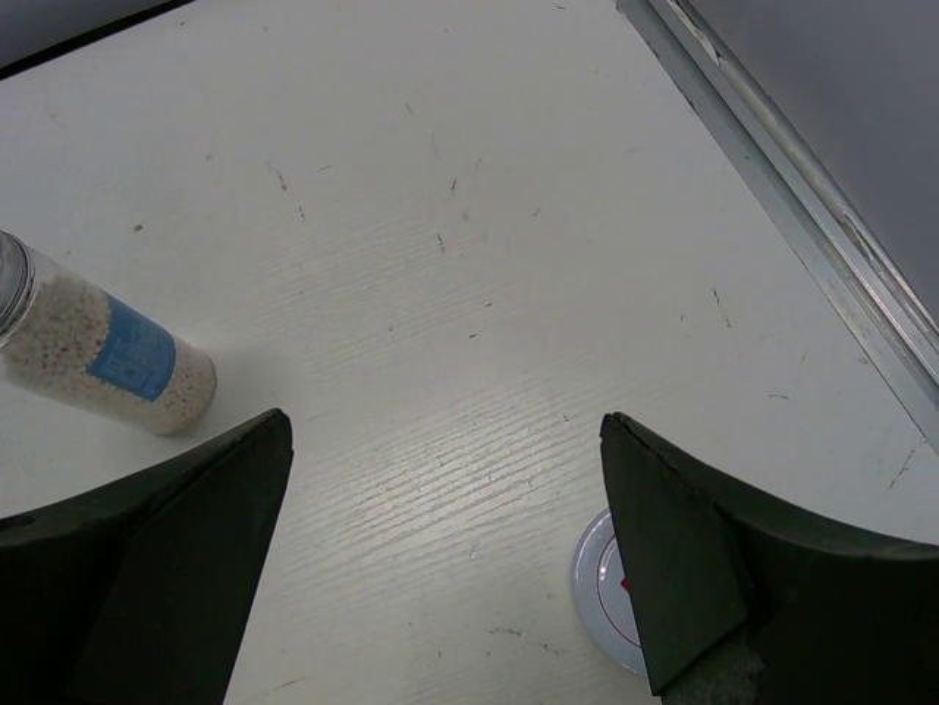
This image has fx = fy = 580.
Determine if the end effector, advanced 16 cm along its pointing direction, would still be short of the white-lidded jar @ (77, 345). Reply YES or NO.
NO

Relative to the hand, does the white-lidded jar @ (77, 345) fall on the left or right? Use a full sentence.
In the photo, the white-lidded jar @ (77, 345) is found to the left of the gripper.

